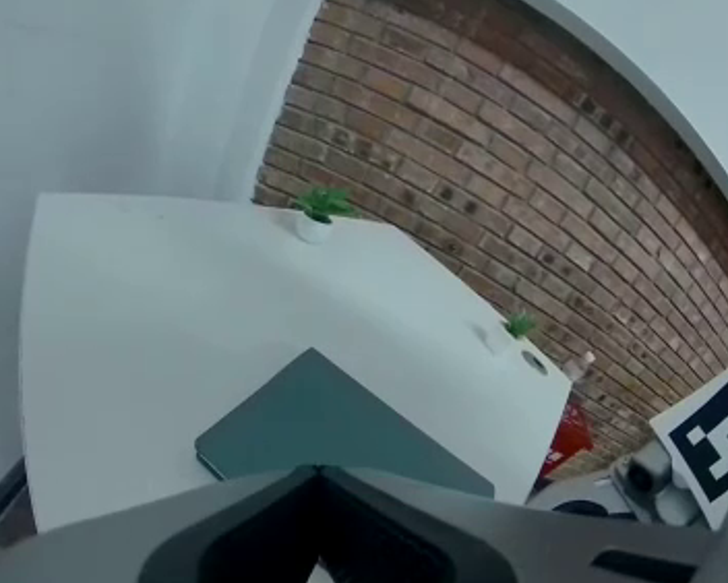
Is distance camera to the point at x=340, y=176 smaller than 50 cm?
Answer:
No
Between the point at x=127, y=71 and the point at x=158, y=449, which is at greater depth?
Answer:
point at x=127, y=71
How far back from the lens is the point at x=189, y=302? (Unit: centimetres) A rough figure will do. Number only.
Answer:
28
